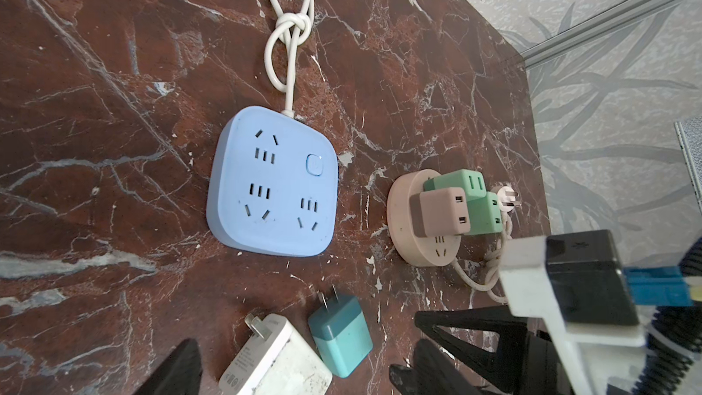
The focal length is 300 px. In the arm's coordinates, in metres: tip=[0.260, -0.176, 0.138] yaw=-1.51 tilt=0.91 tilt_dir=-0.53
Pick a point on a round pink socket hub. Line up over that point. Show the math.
Round pink socket hub: pixel (405, 224)
Where the gripper would land: (192, 315)
Offset right in the image ≈ 0.197 m
Offset up in the image ≈ 0.068 m
Image right, in the arm's axes = (cos(yaw), sin(yaw)) = (cos(-1.51), sin(-1.51)) = (0.061, -0.998)
Image up, in the arm's axes = (-sin(yaw), cos(yaw)) = (0.998, 0.061)
Move = offset right * image right + offset up * image up = 0.197 * (0.061, -0.998) + 0.068 * (0.998, 0.061) = (0.080, -0.192) m
Target = tip + move = (0.260, -0.176) + (0.080, -0.192) = (0.340, -0.368) m
Distance to move = sqrt(0.080^2 + (-0.192)^2) = 0.208 m
Already lined up (within 0.02 m)? 0.208 >= 0.02, so no
